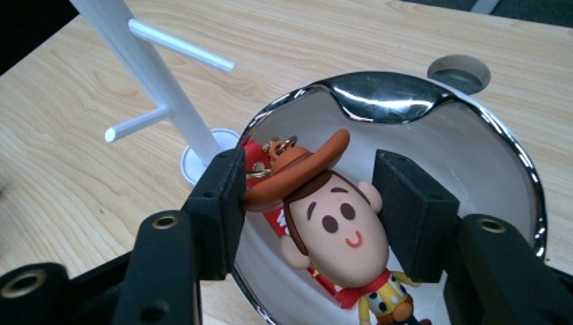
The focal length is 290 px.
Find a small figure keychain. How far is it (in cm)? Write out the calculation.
Position in the image: (335, 241)
Opposite edges: (288, 263), (378, 219)
Span in the image = √((378 - 288)² + (263 - 219)²) = 100 px
True span ≈ 3.1 cm
Depth = focal length · true span / span in the image = 290 · 3.1 / 100 = 9.0 cm
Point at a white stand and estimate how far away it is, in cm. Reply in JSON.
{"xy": [126, 34], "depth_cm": 14.3}
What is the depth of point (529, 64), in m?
0.245
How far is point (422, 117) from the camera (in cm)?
10.9
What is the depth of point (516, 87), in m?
0.237
